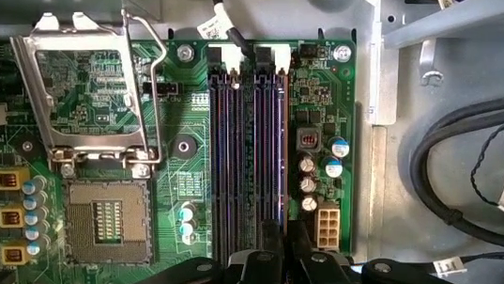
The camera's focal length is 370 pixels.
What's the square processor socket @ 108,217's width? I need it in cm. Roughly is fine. Probably around 4 centimetres.
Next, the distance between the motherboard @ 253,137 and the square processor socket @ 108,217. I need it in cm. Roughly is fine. About 8 centimetres, straight-line.
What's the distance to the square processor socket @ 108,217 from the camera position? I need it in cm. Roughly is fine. 18 centimetres from the camera.
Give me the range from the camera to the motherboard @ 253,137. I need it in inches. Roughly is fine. 6 inches or so.
